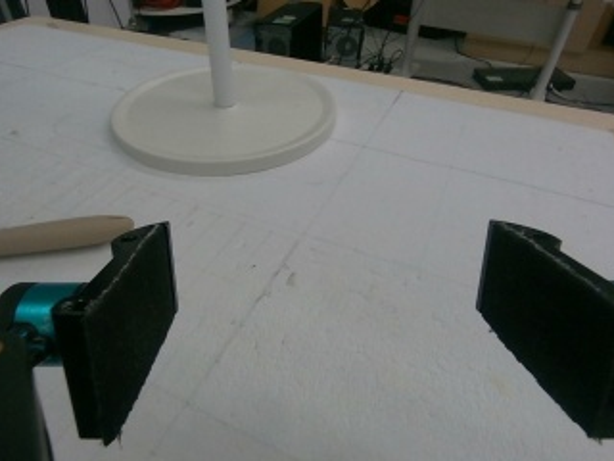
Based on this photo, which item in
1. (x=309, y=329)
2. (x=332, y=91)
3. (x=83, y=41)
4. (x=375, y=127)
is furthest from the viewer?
(x=83, y=41)

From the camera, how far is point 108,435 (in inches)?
2.65

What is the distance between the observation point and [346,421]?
18.2 cm

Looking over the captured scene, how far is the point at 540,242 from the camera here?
87 millimetres

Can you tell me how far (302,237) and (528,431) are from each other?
15.5 centimetres

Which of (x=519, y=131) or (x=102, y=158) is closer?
(x=102, y=158)

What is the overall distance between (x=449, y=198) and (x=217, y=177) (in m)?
0.17

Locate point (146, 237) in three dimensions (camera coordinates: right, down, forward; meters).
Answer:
(-0.034, 0.001, 0.087)

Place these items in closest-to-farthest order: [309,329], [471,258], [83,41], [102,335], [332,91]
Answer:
1. [102,335]
2. [309,329]
3. [471,258]
4. [332,91]
5. [83,41]

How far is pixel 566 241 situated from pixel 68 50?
59.7cm

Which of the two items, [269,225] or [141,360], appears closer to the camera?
[141,360]

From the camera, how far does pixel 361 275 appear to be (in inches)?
9.74

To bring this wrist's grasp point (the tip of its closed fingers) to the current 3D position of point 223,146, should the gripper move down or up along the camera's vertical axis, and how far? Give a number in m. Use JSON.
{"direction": "up", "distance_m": 0.073}

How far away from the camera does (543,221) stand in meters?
0.29

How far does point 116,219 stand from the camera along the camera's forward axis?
252 mm

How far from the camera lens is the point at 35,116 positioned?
0.39m

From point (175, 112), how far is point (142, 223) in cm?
14.5

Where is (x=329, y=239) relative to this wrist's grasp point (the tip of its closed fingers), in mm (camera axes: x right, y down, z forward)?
(11, -1, 157)

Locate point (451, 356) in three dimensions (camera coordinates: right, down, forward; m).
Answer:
(0.071, 0.062, 0.210)

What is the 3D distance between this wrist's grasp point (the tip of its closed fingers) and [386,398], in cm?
11.1

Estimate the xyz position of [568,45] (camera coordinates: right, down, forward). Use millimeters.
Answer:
(1344, -953, 2206)

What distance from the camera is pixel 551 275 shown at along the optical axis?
0.266 ft

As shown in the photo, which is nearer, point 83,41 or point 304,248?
point 304,248

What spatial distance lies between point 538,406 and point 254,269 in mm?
156

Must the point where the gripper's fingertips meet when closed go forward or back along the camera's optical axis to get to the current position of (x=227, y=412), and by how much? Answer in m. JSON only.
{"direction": "forward", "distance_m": 0.070}

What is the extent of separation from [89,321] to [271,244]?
0.20 meters

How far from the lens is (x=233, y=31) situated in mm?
2726
